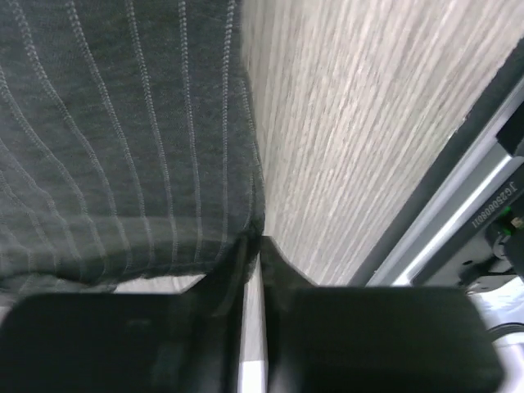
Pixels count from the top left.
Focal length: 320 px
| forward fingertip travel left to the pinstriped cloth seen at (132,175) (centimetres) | 0.6 |
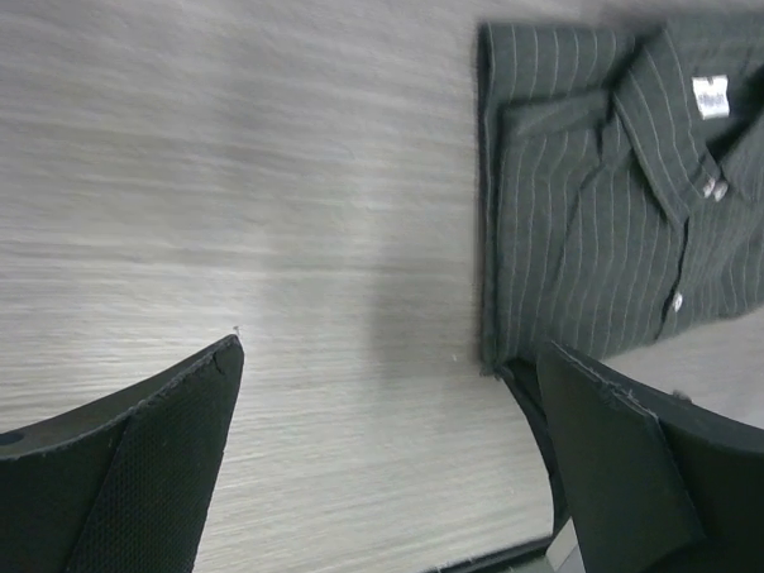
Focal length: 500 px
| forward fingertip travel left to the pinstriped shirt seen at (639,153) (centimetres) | 15.9 |
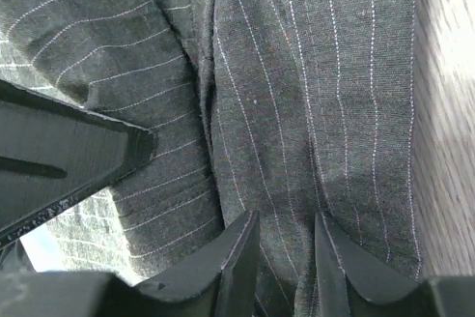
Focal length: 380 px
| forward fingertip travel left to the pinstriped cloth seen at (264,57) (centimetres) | 3.1 |
